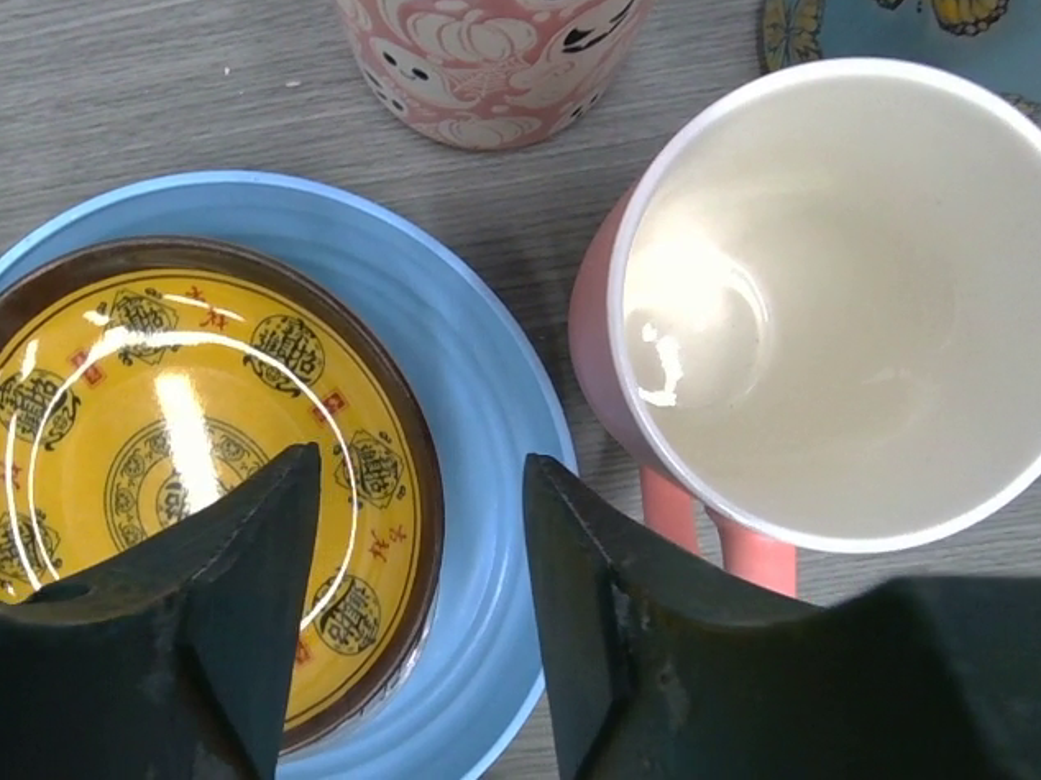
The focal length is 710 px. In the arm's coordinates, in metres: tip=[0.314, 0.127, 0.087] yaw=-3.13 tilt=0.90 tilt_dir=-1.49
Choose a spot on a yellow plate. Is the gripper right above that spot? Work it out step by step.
Yellow plate: at (163, 360)
Where the gripper would land: (431, 454)
Error right in the picture ~ -0.078 m
Error up in the picture ~ 0.025 m
Picture right, in the arm's axes = (cos(yaw), sin(yaw)) = (cos(-3.13), sin(-3.13)) = (-1.000, -0.012)
Picture up, in the arm's axes = (-sin(yaw), cos(yaw)) = (0.012, -1.000)
Move = error right * picture right + error up * picture up = -0.078 * (-1.000, -0.012) + 0.025 * (0.012, -1.000) = (0.078, -0.024) m
Goal = tip + move = (0.314, 0.127) + (0.078, -0.024) = (0.392, 0.103) m
Distance to move = sqrt(0.078**2 + (-0.024)**2) = 0.082 m
Lined up (within 0.02 m)? 0.082 >= 0.02, so no
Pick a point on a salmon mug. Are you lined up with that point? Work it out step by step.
Salmon mug: at (839, 321)
Where the gripper would land: (431, 454)
Error right in the picture ~ 0.103 m
Error up in the picture ~ 0.035 m
Picture right, in the arm's axes = (cos(yaw), sin(yaw)) = (cos(-3.13), sin(-3.13)) = (-1.000, -0.012)
Picture up, in the arm's axes = (-sin(yaw), cos(yaw)) = (0.012, -1.000)
Move = error right * picture right + error up * picture up = 0.103 * (-1.000, -0.012) + 0.035 * (0.012, -1.000) = (-0.103, -0.036) m
Goal = tip + move = (0.314, 0.127) + (-0.103, -0.036) = (0.211, 0.091) m
Distance to move = sqrt((-0.103)**2 + (-0.036)**2) = 0.109 m
Lined up (within 0.02 m)? 0.109 >= 0.02, so no
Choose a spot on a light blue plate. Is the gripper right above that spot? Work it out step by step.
Light blue plate: at (454, 715)
Where the gripper would land: (431, 454)
Error right in the picture ~ 0.005 m
Error up in the picture ~ -0.077 m
Picture right, in the arm's axes = (cos(yaw), sin(yaw)) = (cos(-3.13), sin(-3.13)) = (-1.000, -0.012)
Picture up, in the arm's axes = (-sin(yaw), cos(yaw)) = (0.012, -1.000)
Move = error right * picture right + error up * picture up = 0.005 * (-1.000, -0.012) + (-0.077) * (0.012, -1.000) = (-0.006, 0.077) m
Goal = tip + move = (0.314, 0.127) + (-0.006, 0.077) = (0.308, 0.204) m
Distance to move = sqrt((-0.006)**2 + 0.077**2) = 0.077 m
Lined up (within 0.02 m)? 0.077 >= 0.02, so no
